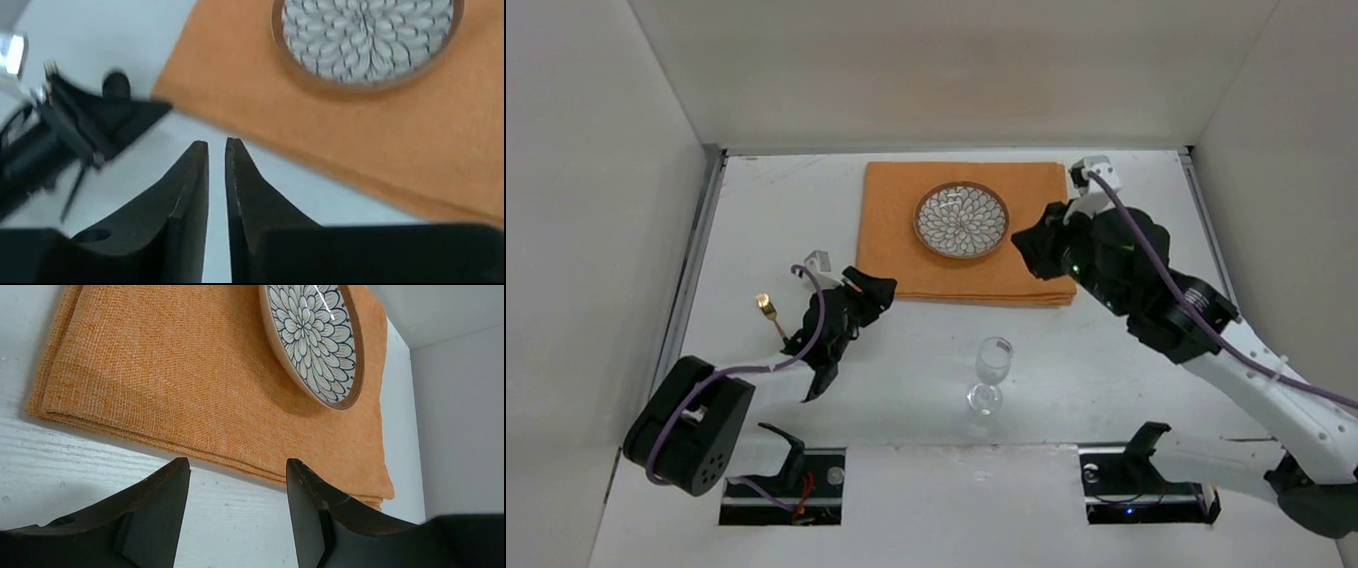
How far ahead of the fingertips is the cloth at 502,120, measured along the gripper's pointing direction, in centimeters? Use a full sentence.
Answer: The forward distance from the fingertips along the gripper's axis to the cloth at 502,120 is 16.4 cm.
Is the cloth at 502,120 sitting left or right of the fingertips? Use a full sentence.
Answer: Relative to my fingers, the cloth at 502,120 is on my right.
